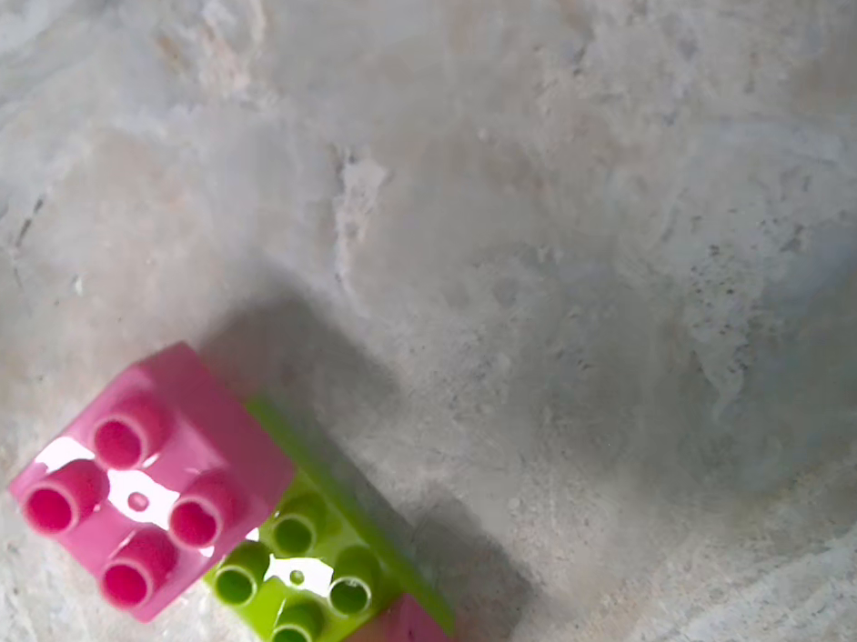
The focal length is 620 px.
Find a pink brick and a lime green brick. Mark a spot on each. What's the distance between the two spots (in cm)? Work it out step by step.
Pink brick: at (162, 474), depth ≈ 9.9 cm
Lime green brick: at (319, 572), depth ≈ 12.2 cm
Gap in the image plane ≈ 3.0 cm
Depth gap = 12.2 − 9.9 = 2.3 cm
Total distance = √(gap in the image plane² + depth gap²) = √(3.0² + 2.3²) = 3.8 cm
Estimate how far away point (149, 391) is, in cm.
9.6
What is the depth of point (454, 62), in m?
0.110
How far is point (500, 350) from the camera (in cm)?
12.3
